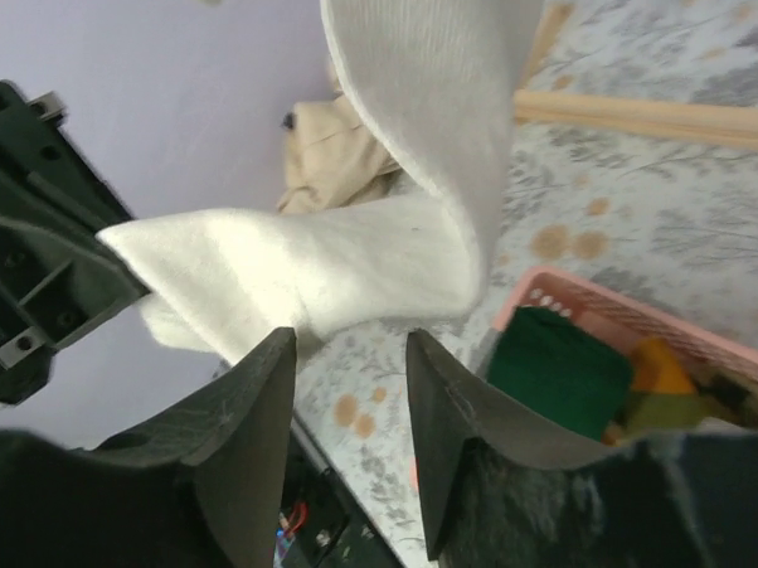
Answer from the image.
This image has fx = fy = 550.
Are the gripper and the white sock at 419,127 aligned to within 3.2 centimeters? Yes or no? No
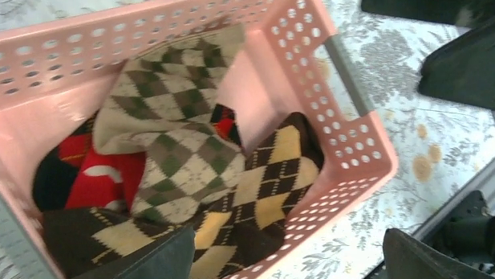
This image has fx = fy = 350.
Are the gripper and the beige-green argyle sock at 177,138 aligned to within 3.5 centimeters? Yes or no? No
